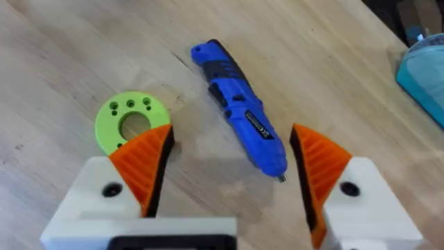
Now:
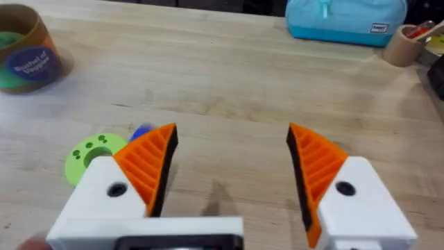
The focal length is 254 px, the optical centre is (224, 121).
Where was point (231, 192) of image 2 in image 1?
out of view
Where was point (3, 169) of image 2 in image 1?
out of view
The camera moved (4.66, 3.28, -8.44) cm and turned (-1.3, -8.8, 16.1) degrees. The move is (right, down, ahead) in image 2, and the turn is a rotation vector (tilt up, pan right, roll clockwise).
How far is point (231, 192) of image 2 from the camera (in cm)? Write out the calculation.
Match in image 1: out of view, so can't triangulate
Depth ≈ 26.5 cm
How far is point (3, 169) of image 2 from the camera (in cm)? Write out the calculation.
Match in image 1: out of view, so can't triangulate
Depth ≈ 26.5 cm
